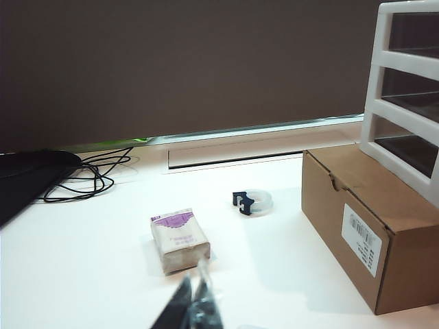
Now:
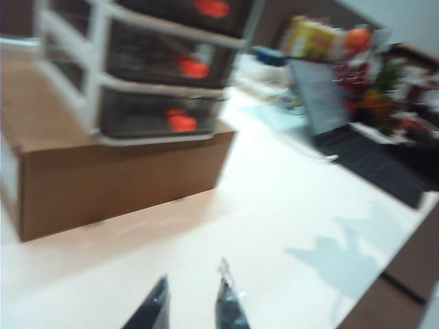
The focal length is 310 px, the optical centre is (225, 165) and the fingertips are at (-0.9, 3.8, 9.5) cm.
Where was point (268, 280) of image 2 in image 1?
out of view
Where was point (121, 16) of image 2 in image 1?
out of view
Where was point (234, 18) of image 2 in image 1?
out of view
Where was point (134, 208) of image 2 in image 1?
out of view
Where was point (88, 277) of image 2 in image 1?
out of view
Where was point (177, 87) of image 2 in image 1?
out of view
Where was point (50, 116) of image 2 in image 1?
[396, 193]
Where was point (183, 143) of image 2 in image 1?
out of view
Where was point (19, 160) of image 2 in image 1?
[387, 238]
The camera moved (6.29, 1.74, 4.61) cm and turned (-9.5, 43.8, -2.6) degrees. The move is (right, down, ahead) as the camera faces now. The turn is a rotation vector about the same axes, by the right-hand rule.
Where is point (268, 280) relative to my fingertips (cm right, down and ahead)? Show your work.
Match in image 1: out of view, so can't triangulate
Depth ≈ 32.2 cm
Right of the camera = (x − centre x) × depth ÷ focal length = (268 − 225) × 32.2 ÷ 310 = 4.5 cm
Down from the camera = (y − centre y) × depth ÷ focal length = (280 − 165) × 32.2 ÷ 310 = 11.9 cm
Offset = (right, down, depth) − fingertips = (4.5, 11.9, 32.2) − (-0.9, 3.8, 9.5) = (5.4, 8.1, 22.7) cm
Would closing now pinch that exact spot? no
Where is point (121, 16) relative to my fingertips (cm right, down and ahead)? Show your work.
Match in image 1: out of view, so can't triangulate
Depth ≈ 22.1 cm
Right of the camera = (x − centre x) × depth ÷ focal length = (121 − 225) × 22.1 ÷ 310 = -7.4 cm
Down from the camera = (y − centre y) × depth ÷ focal length = (16 − 165) × 22.1 ÷ 310 = -10.6 cm
Offset = (right, down, depth) − fingertips = (-7.4, -10.6, 22.1) − (-0.9, 3.8, 9.5) = (-6.5, -14.4, 12.6) cm
Would closing now pinch that exact spot? no
